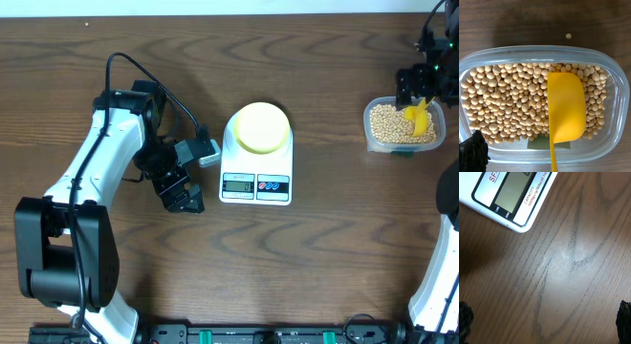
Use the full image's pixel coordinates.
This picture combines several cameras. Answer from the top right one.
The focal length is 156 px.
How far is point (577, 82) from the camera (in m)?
0.139
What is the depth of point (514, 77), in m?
0.143
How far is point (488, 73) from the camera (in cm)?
13.6
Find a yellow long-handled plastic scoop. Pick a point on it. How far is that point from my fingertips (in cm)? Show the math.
Where the fingertips would meet: at (557, 142), depth ~ 9.5 cm
Yellow long-handled plastic scoop: at (566, 105), depth ~ 13.3 cm
Forward = object depth - fingertip depth = 13.3 - 9.5 = 3.8 cm
Right of the fingertips ~ 0.8 cm
Down from the fingertips ~ -1.8 cm
Distance = sqrt(forward**2 + right**2 + down**2) = sqrt(3.8**2 + 0.8**2 + (-1.8)**2) = 4.3 cm
